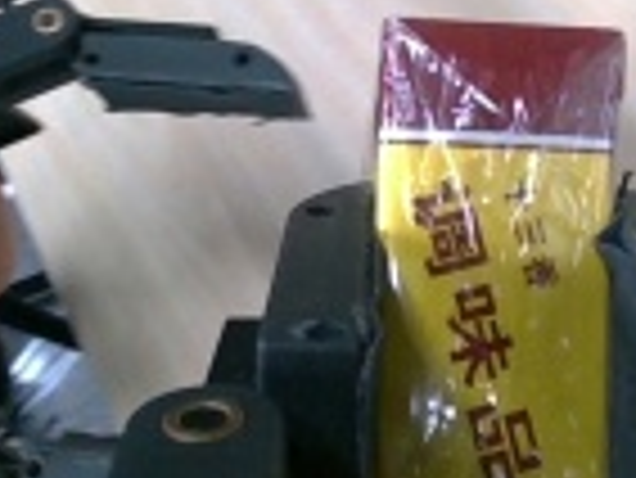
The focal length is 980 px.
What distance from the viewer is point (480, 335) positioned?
92 mm

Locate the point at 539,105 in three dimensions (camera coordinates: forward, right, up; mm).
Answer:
(92, 21, 13)

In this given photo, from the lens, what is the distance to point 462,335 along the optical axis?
0.09 meters

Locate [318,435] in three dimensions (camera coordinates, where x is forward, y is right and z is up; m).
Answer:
(0.077, 0.000, -0.015)

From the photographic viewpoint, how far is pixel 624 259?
3.46 inches

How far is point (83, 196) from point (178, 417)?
0.30 metres

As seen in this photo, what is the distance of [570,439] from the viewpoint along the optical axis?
0.09m

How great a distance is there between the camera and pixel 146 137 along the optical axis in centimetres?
34.1

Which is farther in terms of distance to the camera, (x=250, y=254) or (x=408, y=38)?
(x=250, y=254)

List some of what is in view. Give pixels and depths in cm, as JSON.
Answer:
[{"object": "box", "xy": [493, 326], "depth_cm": 9.2}]

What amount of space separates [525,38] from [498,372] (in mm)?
32

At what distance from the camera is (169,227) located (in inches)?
12.80

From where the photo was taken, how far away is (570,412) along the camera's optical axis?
0.301 ft

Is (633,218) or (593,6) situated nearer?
(633,218)

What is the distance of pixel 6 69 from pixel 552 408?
0.13m

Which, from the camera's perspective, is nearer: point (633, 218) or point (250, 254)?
point (633, 218)

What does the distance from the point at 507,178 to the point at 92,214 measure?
282 mm

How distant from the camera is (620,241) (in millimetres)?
91
